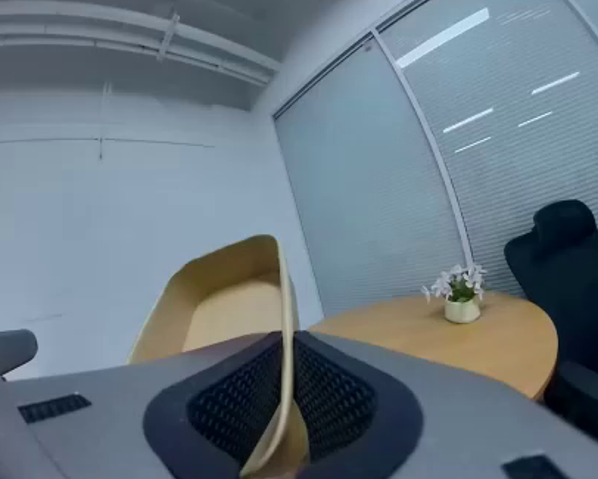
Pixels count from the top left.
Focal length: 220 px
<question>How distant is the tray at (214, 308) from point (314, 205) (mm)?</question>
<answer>1428 millimetres</answer>
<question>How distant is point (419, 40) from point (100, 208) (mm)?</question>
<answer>2027 millimetres</answer>
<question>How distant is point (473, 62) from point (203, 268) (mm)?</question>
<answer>1399 millimetres</answer>
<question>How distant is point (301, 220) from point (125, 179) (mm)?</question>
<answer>1219 millimetres</answer>
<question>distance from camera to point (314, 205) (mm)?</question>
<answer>Its depth is about 1557 millimetres.</answer>
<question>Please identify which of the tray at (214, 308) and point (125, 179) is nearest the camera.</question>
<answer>The tray at (214, 308) is nearer.</answer>
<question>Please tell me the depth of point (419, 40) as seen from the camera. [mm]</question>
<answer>Depth: 862 millimetres.</answer>
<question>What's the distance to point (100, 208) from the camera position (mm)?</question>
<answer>Close to 1008 millimetres.</answer>
